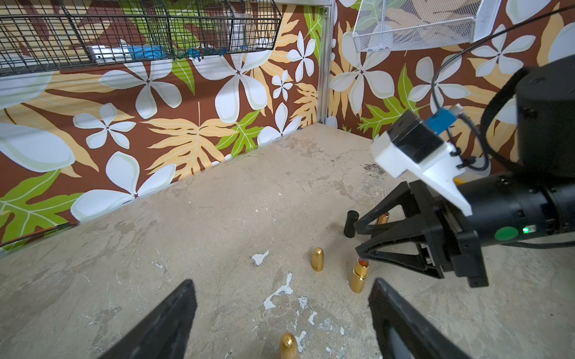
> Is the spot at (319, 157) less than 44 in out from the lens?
Yes
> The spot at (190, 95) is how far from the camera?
52.3 cm
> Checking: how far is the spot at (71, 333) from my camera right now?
26.7 cm
